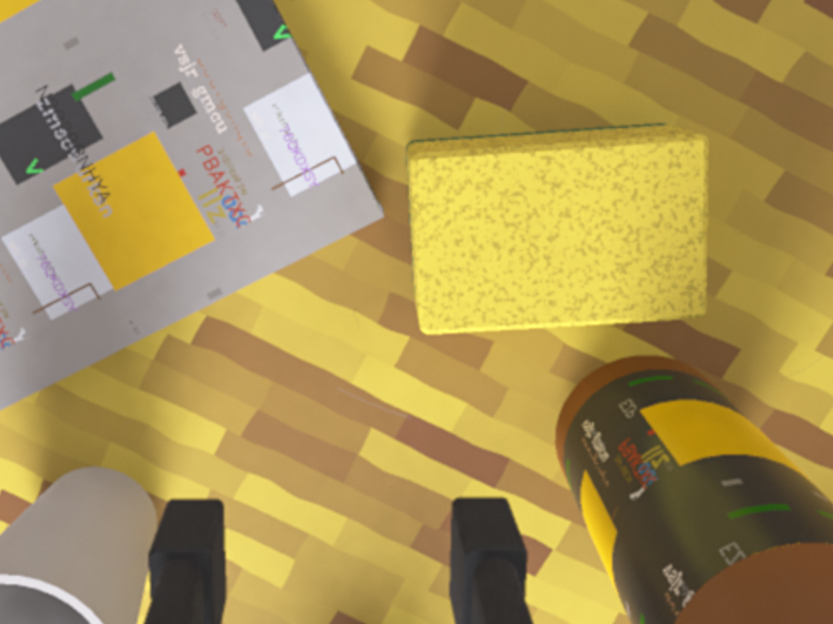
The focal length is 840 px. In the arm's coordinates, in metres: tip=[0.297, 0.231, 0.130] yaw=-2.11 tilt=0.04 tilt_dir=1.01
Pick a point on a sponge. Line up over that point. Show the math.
Sponge: at (559, 228)
Spot straight below the gripper: (355, 251)
Gap right in the image ~ 0.069 m
Gap up in the image ~ 0.018 m
Image right, in the arm's axes = (cos(yaw), sin(yaw)) = (cos(-2.11), sin(-2.11)) = (-0.513, -0.858)
Image up, in the arm's axes = (-sin(yaw), cos(yaw)) = (0.858, -0.513)
Move = gap right * image right + gap up * image up = 0.069 * (-0.513, -0.858) + 0.018 * (0.858, -0.513) = (-0.020, -0.068) m
Target = tip + move = (0.297, 0.231) + (-0.020, -0.068) = (0.277, 0.163) m
Distance to move = sqrt((-0.020)**2 + (-0.068)**2) = 0.071 m
Lined up to begin with (within 0.02 m)? 0.071 >= 0.02, so no
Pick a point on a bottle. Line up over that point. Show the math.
Bottle: at (725, 531)
Spot straight below the gripper: (355, 251)
Gap right in the image ~ 0.099 m
Gap up in the image ~ -0.046 m
Image right, in the arm's axes = (cos(yaw), sin(yaw)) = (cos(-2.11), sin(-2.11)) = (-0.513, -0.858)
Image up, in the arm's axes = (-sin(yaw), cos(yaw)) = (0.858, -0.513)
Move = gap right * image right + gap up * image up = 0.099 * (-0.513, -0.858) + (-0.046) * (0.858, -0.513) = (-0.090, -0.061) m
Target = tip + move = (0.297, 0.231) + (-0.090, -0.061) = (0.207, 0.170) m
Distance to move = sqrt((-0.090)**2 + (-0.061)**2) = 0.109 m
Lined up to begin with (within 0.02 m)? 0.109 >= 0.02, so no
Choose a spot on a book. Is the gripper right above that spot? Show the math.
Book: at (67, 162)
Spot straight below the gripper: (355, 251)
Gap right in the image ~ -0.108 m
Gap up in the image ~ 0.036 m
Image right, in the arm's axes = (cos(yaw), sin(yaw)) = (cos(-2.11), sin(-2.11)) = (-0.513, -0.858)
Image up, in the arm's axes = (-sin(yaw), cos(yaw)) = (0.858, -0.513)
Move = gap right * image right + gap up * image up = -0.108 * (-0.513, -0.858) + 0.036 * (0.858, -0.513) = (0.086, 0.074) m
Target = tip + move = (0.297, 0.231) + (0.086, 0.074) = (0.383, 0.305) m
Distance to move = sqrt(0.086**2 + 0.074**2) = 0.113 m
Lined up (within 0.02 m)? 0.113 >= 0.02, so no
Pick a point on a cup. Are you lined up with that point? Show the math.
Cup: at (59, 556)
Spot straight below the gripper: (355, 251)
Gap right in the image ~ -0.097 m
Gap up in the image ~ -0.087 m
Image right, in the arm's axes = (cos(yaw), sin(yaw)) = (cos(-2.11), sin(-2.11)) = (-0.513, -0.858)
Image up, in the arm's axes = (-sin(yaw), cos(yaw)) = (0.858, -0.513)
Move = gap right * image right + gap up * image up = -0.097 * (-0.513, -0.858) + (-0.087) * (0.858, -0.513) = (-0.025, 0.128) m
Target = tip + move = (0.297, 0.231) + (-0.025, 0.128) = (0.272, 0.359) m
Distance to move = sqrt((-0.025)**2 + 0.128**2) = 0.130 m
Lined up (within 0.02 m)? 0.130 >= 0.02, so no
